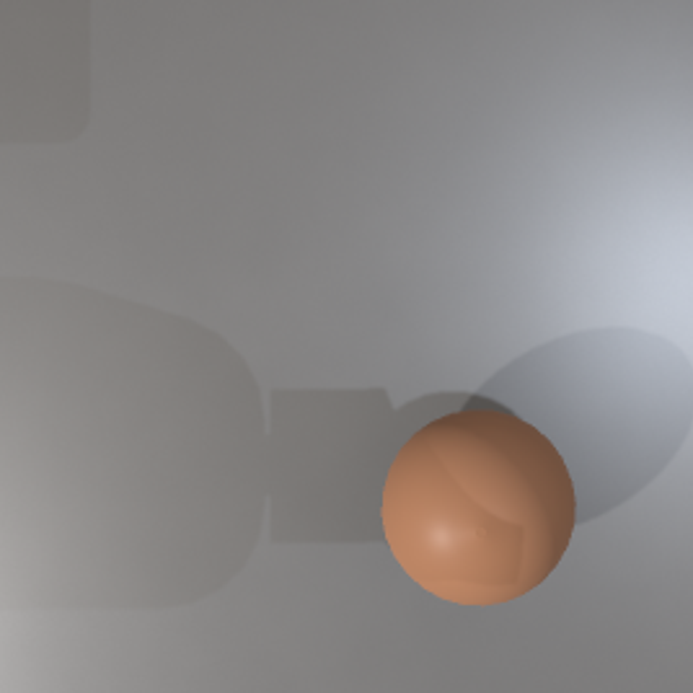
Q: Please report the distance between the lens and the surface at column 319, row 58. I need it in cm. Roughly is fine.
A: 27 centimetres
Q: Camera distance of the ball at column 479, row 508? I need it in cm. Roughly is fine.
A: 24 centimetres
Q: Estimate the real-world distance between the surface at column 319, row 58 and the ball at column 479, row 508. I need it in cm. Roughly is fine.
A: 10 centimetres
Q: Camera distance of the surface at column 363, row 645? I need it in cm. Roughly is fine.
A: 28 centimetres
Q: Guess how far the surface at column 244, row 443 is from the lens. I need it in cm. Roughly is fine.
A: 28 centimetres
